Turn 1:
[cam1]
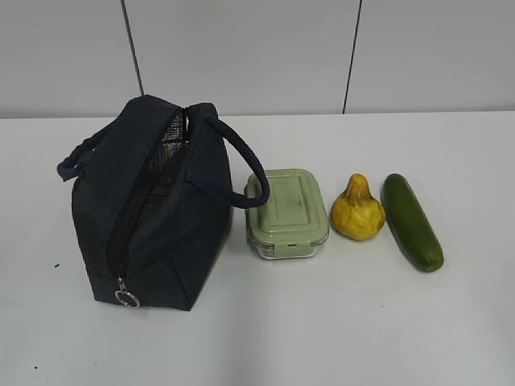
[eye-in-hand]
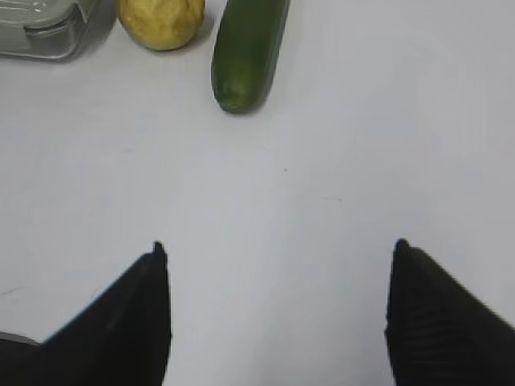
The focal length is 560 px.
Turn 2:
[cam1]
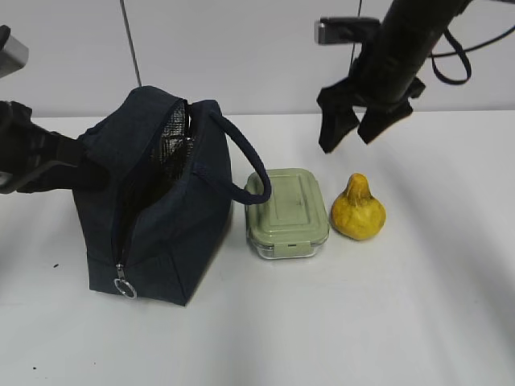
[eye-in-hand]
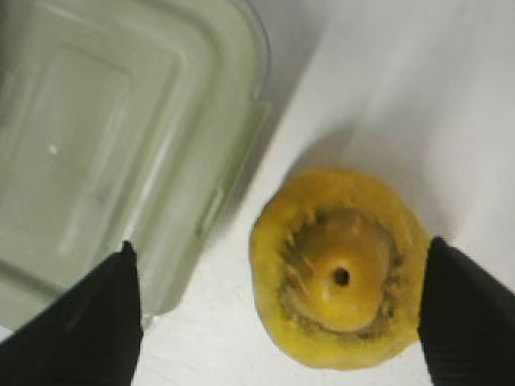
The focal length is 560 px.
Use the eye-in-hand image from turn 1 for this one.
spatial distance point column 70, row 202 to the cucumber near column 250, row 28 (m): 0.182
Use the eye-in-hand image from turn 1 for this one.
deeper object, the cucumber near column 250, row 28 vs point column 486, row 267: cucumber near column 250, row 28
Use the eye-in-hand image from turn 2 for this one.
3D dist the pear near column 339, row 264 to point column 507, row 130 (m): 0.104
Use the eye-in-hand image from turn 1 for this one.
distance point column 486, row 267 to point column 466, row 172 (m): 0.073
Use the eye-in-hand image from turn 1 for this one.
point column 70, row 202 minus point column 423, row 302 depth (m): 0.286
